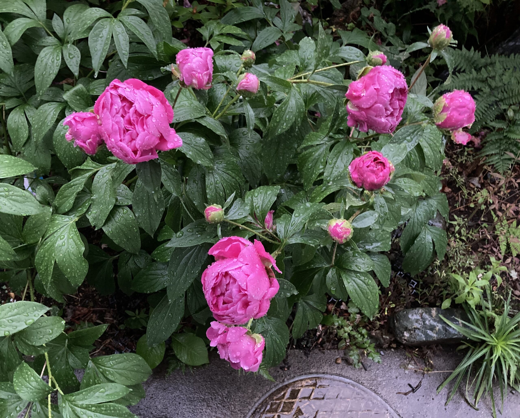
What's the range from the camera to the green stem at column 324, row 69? About 0.80 meters.
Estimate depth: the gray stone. About 1.31 meters.
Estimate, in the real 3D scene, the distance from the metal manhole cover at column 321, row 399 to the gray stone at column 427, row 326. About 0.34 meters.
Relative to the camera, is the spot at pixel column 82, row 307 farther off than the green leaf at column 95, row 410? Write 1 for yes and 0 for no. 1
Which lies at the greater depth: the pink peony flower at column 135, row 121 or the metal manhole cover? The metal manhole cover.
